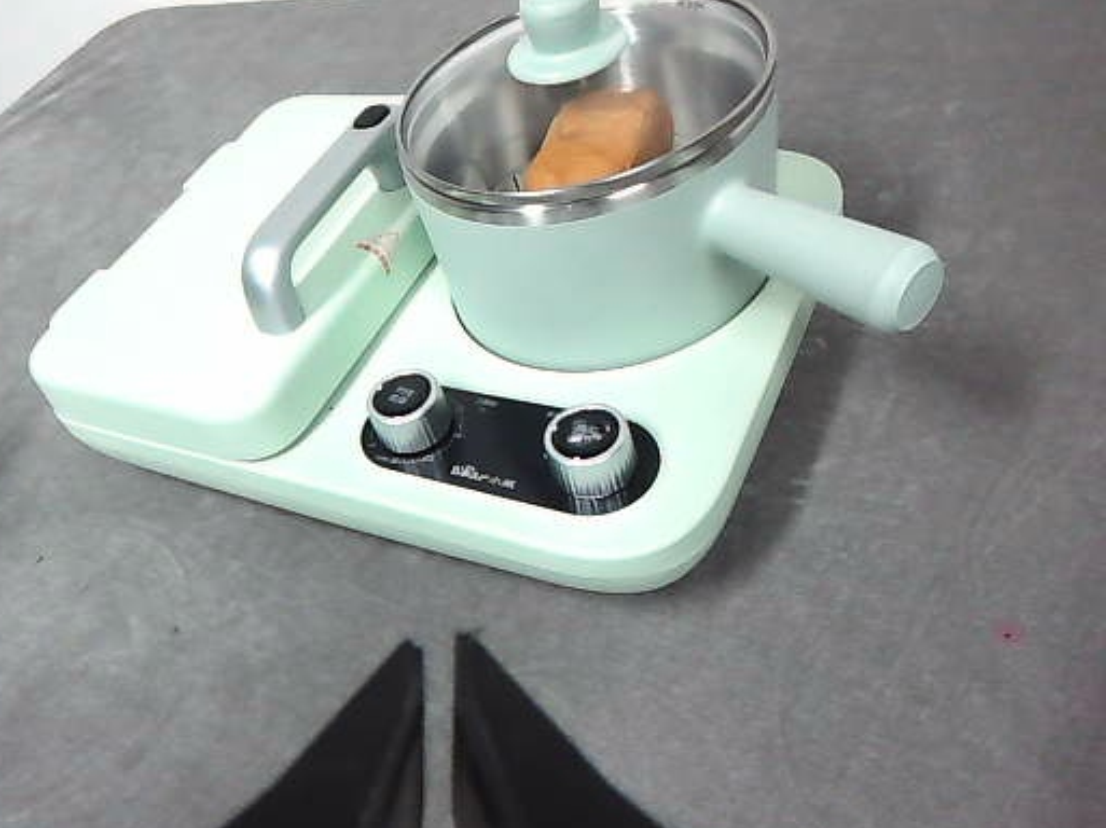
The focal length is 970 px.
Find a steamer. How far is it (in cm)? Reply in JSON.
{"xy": [611, 249], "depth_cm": 36.8}
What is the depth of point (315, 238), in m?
0.46
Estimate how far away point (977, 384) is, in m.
0.42
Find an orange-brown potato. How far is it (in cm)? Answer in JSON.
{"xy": [598, 139], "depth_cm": 38.7}
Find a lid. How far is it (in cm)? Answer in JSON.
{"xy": [585, 78], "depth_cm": 37.8}
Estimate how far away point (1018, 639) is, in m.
0.35
